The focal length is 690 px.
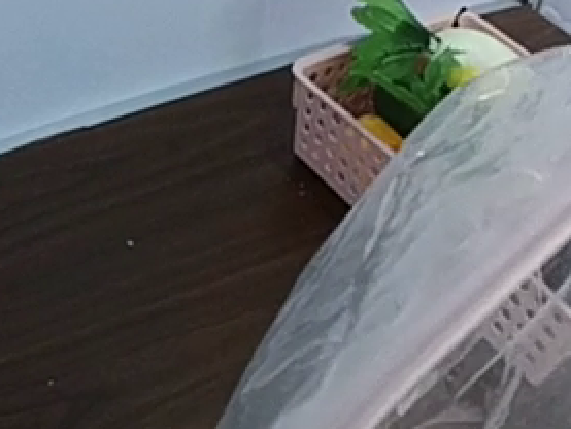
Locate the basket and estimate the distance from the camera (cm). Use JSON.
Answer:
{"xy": [334, 120], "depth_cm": 49.5}

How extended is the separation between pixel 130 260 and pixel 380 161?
0.608ft

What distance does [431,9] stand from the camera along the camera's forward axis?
2.573 feet

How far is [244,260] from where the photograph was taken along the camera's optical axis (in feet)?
1.593

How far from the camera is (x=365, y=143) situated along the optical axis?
478 mm

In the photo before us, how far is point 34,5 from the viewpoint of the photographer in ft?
1.623

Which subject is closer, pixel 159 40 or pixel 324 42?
pixel 159 40

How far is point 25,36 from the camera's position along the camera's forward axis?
1.666ft

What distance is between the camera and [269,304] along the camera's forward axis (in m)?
0.461

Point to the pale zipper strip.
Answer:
[462,320]

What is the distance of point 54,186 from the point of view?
0.511 meters

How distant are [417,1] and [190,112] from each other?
0.327m

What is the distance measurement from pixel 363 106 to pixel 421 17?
1.037ft

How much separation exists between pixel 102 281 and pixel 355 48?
9.67 inches

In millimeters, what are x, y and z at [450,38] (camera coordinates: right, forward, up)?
(129, 520, 137)

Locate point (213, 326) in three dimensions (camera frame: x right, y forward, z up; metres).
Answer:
(-0.046, 0.443, -0.073)

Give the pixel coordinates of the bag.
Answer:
(551, 388)

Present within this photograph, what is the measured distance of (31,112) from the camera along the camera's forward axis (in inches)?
21.97

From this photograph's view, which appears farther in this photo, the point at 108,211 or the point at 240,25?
the point at 240,25
